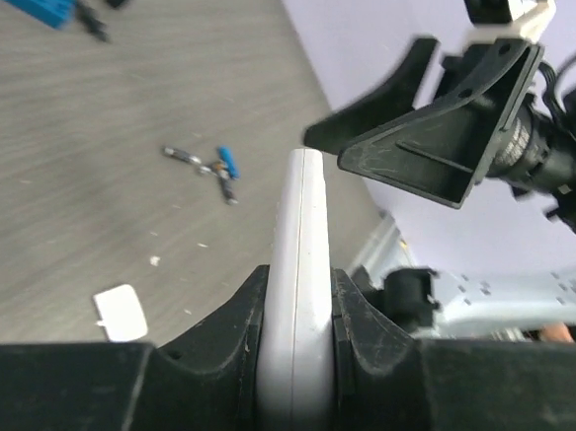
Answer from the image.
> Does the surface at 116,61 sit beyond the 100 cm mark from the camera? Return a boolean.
false
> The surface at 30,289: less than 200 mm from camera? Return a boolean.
false
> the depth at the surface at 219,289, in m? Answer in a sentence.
The estimated depth of the surface at 219,289 from the camera is 0.483 m.
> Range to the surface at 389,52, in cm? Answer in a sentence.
The surface at 389,52 lies at roughly 76.0 cm from the camera.
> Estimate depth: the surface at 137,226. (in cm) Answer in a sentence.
In camera coordinates, the surface at 137,226 has a depth of 42.3 cm.
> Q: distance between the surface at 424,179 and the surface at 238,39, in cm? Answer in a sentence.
The estimated distance from the surface at 238,39 to the surface at 424,179 is 48.7 cm.
